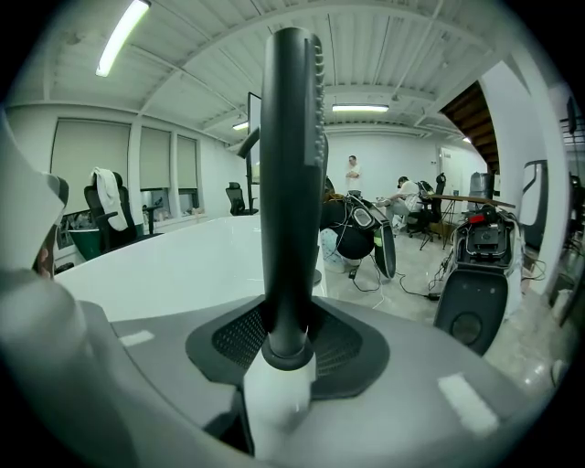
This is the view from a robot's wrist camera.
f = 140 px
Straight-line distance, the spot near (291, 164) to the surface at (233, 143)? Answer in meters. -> 5.08
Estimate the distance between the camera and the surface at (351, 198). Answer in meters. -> 1.05
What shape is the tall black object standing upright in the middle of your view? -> It is a long, narrow upright bar with ridges along one edge.
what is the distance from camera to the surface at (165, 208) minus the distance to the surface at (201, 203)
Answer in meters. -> -0.79
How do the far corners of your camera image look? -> Dark, from the fisheye lens
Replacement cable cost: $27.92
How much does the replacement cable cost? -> $27.92
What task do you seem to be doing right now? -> No clear task can be made out, as nothing is plainly being handled in this view of a workspace.
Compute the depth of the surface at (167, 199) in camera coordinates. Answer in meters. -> 2.61
